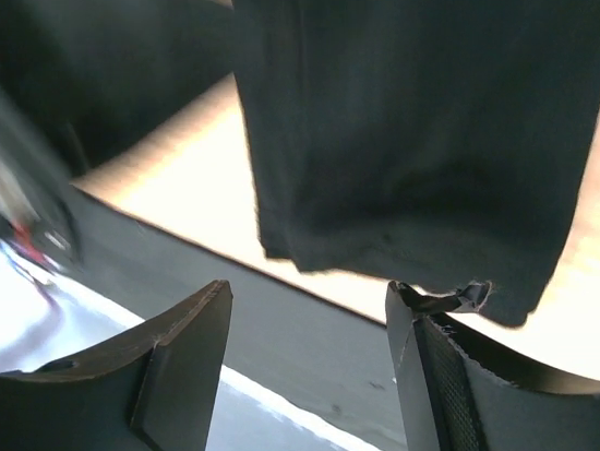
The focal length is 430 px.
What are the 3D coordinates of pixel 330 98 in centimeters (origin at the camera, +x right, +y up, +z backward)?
(1.4, 5.9, -20.2)

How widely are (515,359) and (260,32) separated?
0.608 ft

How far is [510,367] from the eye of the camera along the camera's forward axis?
0.070 metres

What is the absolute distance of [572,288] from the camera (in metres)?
0.184

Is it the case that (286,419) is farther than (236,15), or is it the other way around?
(286,419)

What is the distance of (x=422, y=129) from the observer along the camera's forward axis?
0.610ft

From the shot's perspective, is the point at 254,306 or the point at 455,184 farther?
the point at 254,306

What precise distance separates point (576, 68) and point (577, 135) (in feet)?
0.081

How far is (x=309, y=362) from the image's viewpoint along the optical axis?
0.301 metres

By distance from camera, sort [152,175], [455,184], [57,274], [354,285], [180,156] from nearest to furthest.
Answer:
[455,184], [354,285], [180,156], [152,175], [57,274]

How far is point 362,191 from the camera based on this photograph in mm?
211

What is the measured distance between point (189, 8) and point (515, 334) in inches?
9.24

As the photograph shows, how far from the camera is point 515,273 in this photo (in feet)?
0.618

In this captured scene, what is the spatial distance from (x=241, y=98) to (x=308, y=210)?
0.226 feet

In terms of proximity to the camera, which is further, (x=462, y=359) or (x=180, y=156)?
(x=180, y=156)

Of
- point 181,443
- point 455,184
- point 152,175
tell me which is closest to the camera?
point 181,443

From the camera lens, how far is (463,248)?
0.635 ft

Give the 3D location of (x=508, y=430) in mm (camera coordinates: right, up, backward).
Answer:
(29, -29, -58)

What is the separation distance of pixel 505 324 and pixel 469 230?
52 millimetres

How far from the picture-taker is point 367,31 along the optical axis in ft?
0.591

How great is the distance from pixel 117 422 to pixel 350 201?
0.531ft

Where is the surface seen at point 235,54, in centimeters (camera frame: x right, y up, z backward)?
(-3.3, 8.7, -22.0)

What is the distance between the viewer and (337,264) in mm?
240
